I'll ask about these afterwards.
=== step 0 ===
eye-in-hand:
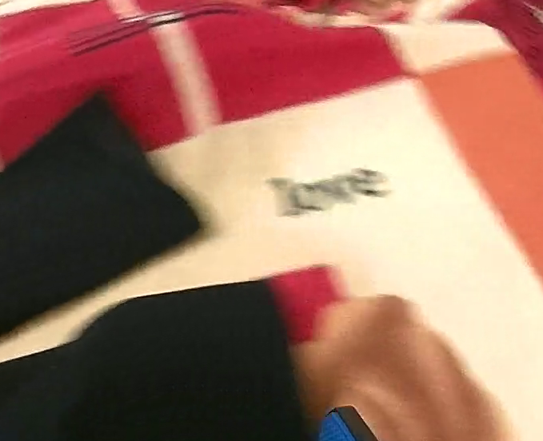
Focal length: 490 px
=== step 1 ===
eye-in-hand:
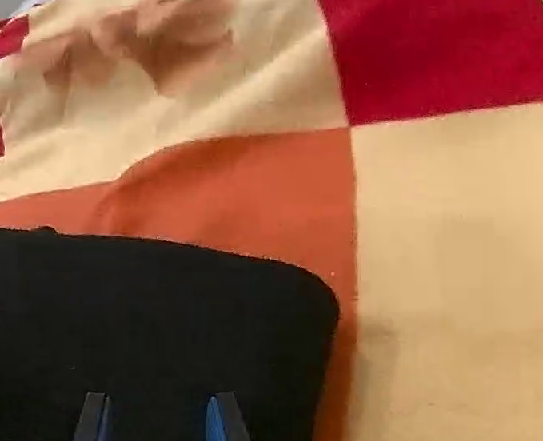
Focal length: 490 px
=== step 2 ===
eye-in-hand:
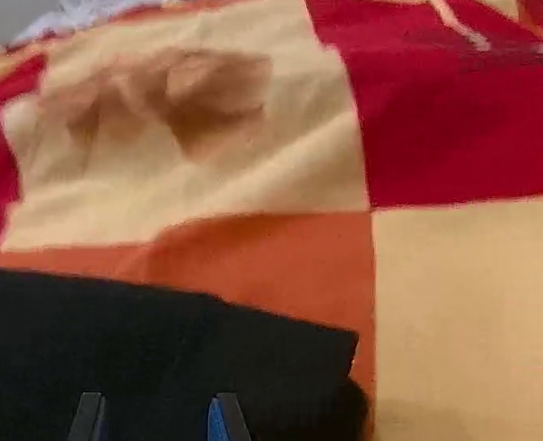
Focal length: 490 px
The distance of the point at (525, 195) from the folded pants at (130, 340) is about 0.217 meters.
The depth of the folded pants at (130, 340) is 0.166 meters.
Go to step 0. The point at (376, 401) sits 0.174 meters from the camera.
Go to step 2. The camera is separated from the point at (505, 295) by 0.218 meters.
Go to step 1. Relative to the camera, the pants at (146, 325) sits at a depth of 0.150 meters.
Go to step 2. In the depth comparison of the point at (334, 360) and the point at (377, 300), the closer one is the point at (334, 360).
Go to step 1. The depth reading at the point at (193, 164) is 0.254 meters.
